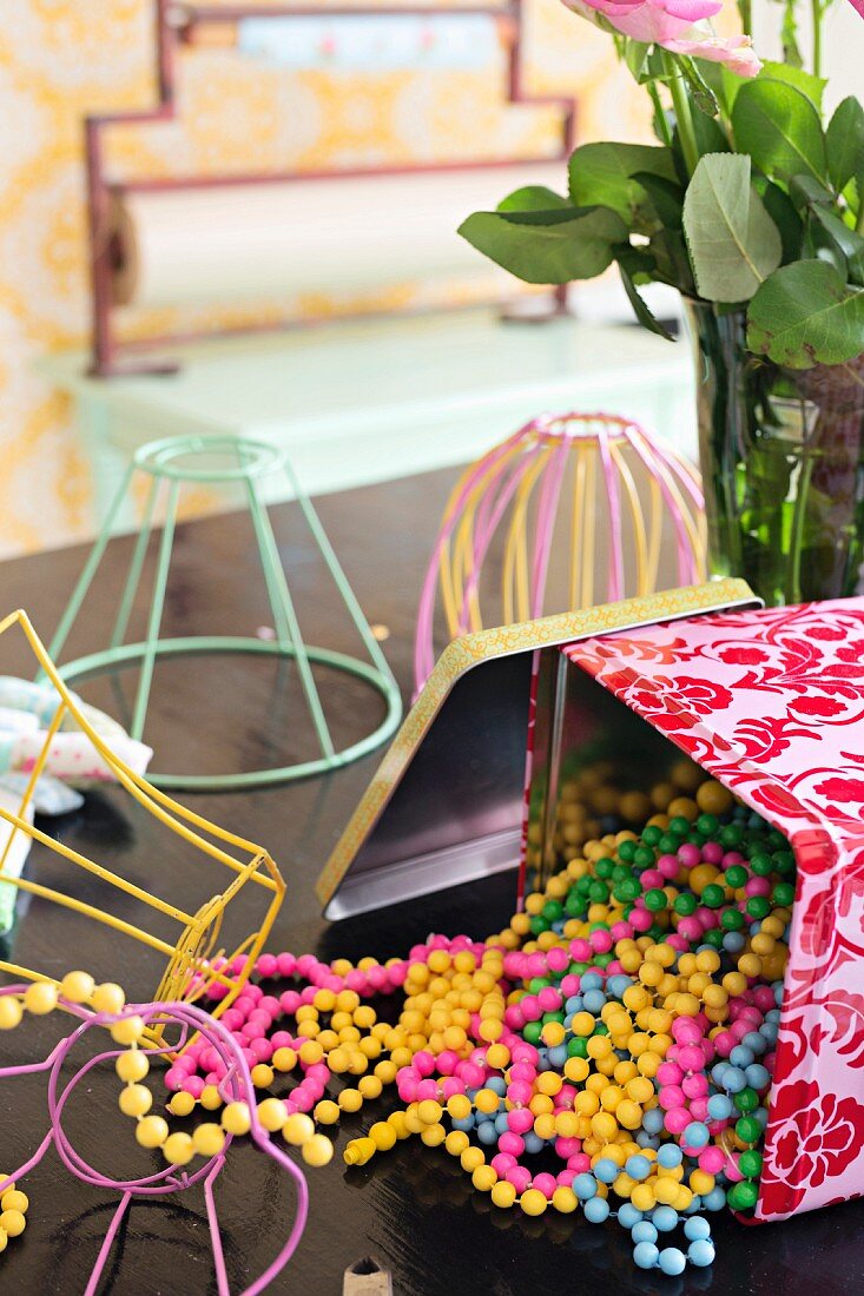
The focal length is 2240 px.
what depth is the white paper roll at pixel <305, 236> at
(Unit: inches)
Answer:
The camera is 79.6 in from the white paper roll at pixel <305, 236>.
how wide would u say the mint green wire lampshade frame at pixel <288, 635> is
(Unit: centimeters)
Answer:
roughly 18.1 cm
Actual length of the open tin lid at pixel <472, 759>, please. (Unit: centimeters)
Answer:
About 20.7 cm.
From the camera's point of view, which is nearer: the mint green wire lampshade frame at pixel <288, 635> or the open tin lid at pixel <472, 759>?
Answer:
The open tin lid is closest.
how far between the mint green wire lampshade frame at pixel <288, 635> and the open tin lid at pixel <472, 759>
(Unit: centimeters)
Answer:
Roughly 29.0 cm in a straight line.
